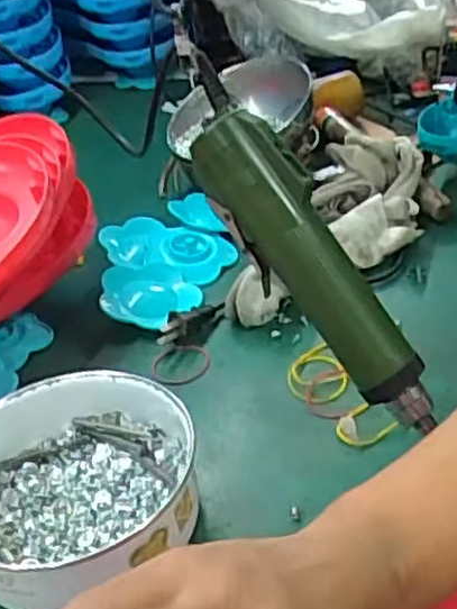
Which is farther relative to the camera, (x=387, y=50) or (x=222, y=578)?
(x=387, y=50)

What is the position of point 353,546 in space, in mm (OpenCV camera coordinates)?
(47, 92, 281)

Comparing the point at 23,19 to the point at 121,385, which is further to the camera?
the point at 23,19

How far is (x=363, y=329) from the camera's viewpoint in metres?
0.451

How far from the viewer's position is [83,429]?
494mm

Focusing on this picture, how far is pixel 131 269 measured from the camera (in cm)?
65.0

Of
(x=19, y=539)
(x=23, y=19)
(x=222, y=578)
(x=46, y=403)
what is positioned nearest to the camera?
(x=222, y=578)

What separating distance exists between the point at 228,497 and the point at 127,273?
24.2 centimetres

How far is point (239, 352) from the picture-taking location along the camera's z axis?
1.904 feet

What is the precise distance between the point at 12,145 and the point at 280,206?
8.94 inches

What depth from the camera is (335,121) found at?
795 mm

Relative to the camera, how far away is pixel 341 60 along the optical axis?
2.949 ft

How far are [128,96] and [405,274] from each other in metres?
0.533

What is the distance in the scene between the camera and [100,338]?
62.0 cm

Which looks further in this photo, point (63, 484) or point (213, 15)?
point (213, 15)

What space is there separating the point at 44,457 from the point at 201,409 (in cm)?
10.8

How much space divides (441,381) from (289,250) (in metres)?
0.162

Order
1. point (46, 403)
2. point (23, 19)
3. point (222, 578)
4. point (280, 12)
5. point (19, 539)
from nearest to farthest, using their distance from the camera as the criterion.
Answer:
point (222, 578) → point (19, 539) → point (46, 403) → point (23, 19) → point (280, 12)

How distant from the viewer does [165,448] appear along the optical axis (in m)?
0.471

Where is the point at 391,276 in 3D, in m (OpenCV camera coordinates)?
(0.136, -0.023, 0.628)

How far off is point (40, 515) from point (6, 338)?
0.609ft

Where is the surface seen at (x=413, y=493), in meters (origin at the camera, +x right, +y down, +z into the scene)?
(0.075, 0.077, 0.299)

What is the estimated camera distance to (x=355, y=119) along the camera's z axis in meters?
0.832
